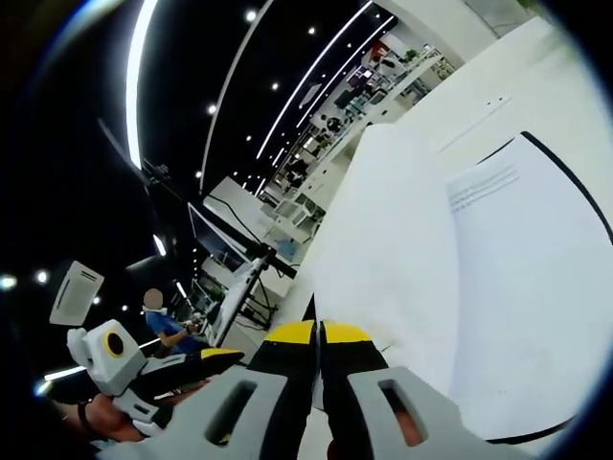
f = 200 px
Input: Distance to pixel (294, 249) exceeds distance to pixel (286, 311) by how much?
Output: 3528 mm.
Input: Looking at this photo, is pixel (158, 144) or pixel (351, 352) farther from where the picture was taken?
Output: Pixel (158, 144).
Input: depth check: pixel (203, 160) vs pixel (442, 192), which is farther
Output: Pixel (203, 160).
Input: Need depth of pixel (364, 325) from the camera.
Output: 230 mm.
